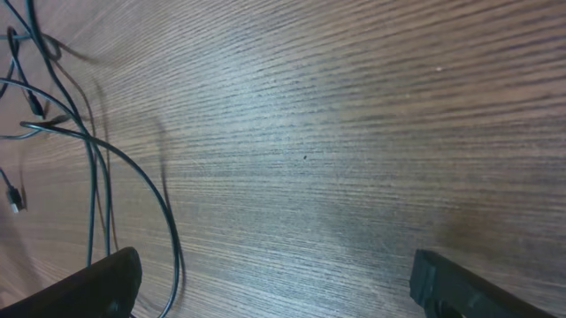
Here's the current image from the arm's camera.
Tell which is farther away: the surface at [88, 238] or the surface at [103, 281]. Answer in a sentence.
Of the surface at [88, 238] and the surface at [103, 281], the more remote from the camera is the surface at [88, 238].
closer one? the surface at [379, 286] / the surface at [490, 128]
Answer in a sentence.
Of the surface at [379, 286] and the surface at [490, 128], the shallower in depth is the surface at [490, 128].
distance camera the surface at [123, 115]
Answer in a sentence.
As far as I can tell, the surface at [123, 115] is 0.210 metres from the camera.
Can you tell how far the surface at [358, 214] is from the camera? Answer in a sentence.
The surface at [358, 214] is at a depth of 0.121 metres.
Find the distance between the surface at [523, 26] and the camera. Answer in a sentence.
The surface at [523, 26] has a depth from the camera of 0.085 metres.
